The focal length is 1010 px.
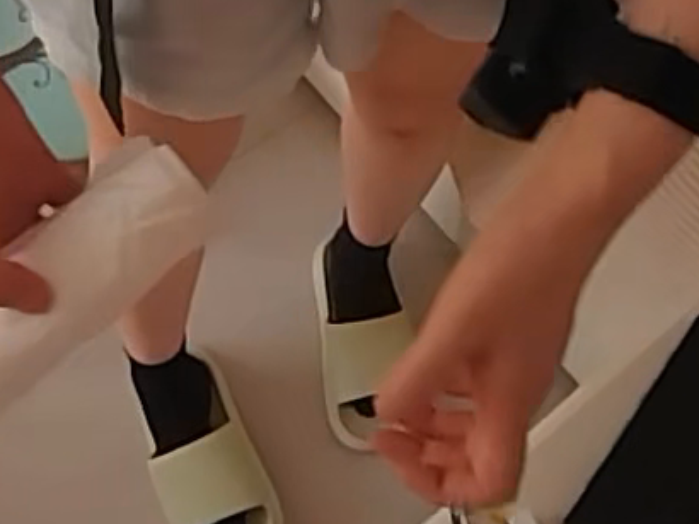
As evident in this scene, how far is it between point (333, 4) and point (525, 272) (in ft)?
0.764

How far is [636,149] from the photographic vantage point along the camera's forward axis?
34.5 centimetres

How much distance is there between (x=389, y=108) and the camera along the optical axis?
0.736 m

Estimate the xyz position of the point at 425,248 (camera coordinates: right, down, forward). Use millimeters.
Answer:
(88, -16, 1163)

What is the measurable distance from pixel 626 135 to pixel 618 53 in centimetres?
3.7

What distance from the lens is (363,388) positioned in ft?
3.548

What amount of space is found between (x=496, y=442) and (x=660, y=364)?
10.80 inches

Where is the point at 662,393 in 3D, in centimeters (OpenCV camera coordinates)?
(18.3, 7.7, 59.3)

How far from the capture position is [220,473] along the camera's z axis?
39.98 inches

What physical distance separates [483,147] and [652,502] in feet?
1.494

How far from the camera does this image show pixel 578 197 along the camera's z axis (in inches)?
13.64

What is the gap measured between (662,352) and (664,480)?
3.39 inches

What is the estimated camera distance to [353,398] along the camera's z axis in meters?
1.081

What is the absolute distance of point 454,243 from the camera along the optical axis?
1.165 metres

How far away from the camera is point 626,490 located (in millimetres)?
567

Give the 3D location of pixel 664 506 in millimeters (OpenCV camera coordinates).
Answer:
(173, 134, 558)

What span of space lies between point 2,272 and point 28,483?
730 mm

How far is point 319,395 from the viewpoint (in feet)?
3.794
